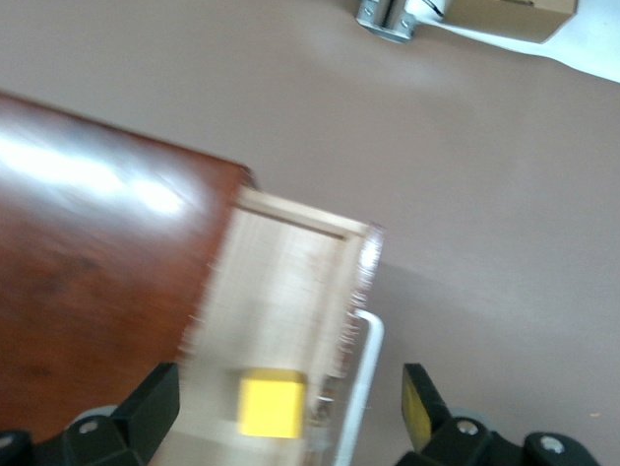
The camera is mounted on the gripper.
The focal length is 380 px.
am i right that the spot at pixel (238, 50) is further from camera than the drawer at pixel (281, 293)
(1) Yes (2) No
(1) Yes
Could you tell me how far apart the spot at pixel (238, 50) and the drawer at pixel (281, 293) really are?
(1) 156 mm (2) 377 mm (3) 100 mm (4) 243 mm
(2) 377 mm
What is the distance between the camera and the spot at pixel (555, 36)?
(1) 1137 mm (2) 573 mm (3) 146 mm (4) 289 mm
(2) 573 mm
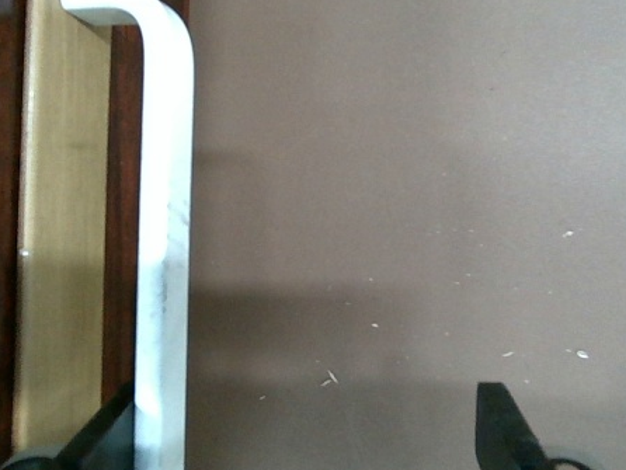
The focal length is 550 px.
am i right that the spot at pixel (194, 410) is further from camera than the white U-shaped bar handle at pixel (166, 215)
(1) No (2) Yes
(2) Yes
Could you tell me how far apart the spot at pixel (376, 90) and the white U-shaped bar handle at pixel (166, 215) really are?
(1) 167 mm (2) 109 mm (3) 71 mm
(1) 167 mm
What is the distance between the camera and the spot at pixel (17, 277)?
(1) 35 mm (2) 18 mm (3) 139 mm (4) 70 mm
(3) 139 mm
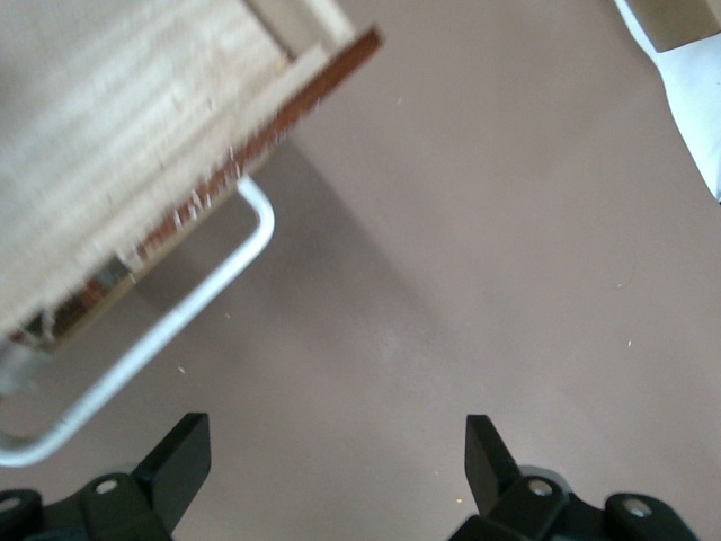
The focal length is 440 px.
am i right that the spot at pixel (381, 186) is further from camera than the spot at pixel (571, 373)
(1) No (2) Yes
(1) No
Could you tell me how far apart the spot at pixel (98, 107) and the spot at pixel (106, 229) really are?
(1) 60 mm (2) 201 mm (3) 368 mm (4) 110 mm
(1) 60 mm
What is the distance between the camera and the spot at pixel (211, 33)?
(1) 217 mm (2) 451 mm
(1) 217 mm
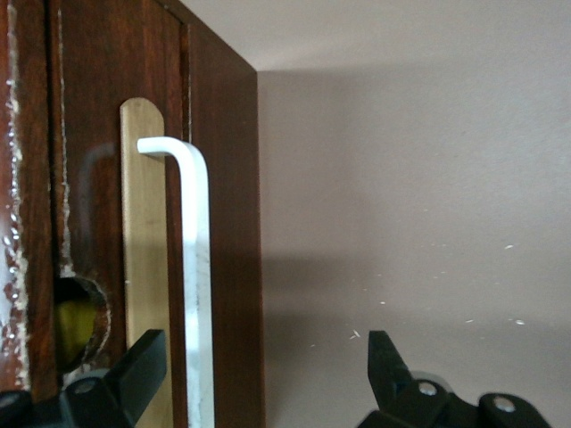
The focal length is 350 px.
am i right that the handle at pixel (196, 267) is further from camera than the spot at pixel (342, 155)
(1) Yes (2) No
(2) No
Could you tell me how far apart the spot at pixel (527, 79) and the handle at pixel (196, 267) really are?
(1) 758 mm (2) 152 mm (3) 260 mm (4) 444 mm
(3) 260 mm
What is the distance between the camera and the spot at pixel (381, 168)?
(1) 282 mm (2) 134 mm
(1) 282 mm
